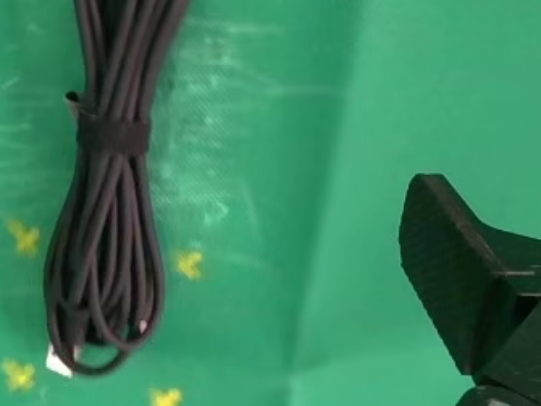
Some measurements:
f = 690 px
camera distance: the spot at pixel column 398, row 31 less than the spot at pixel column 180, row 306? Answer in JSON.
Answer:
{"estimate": true}
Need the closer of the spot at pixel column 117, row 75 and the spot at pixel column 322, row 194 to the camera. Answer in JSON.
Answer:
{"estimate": "spot at pixel column 117, row 75"}
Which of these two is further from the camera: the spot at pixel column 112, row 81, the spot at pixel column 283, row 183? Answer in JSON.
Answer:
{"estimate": "spot at pixel column 283, row 183"}
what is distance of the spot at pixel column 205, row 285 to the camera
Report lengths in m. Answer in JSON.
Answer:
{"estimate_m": 0.294}
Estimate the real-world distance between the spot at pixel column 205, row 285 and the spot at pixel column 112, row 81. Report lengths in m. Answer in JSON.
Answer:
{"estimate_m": 0.103}
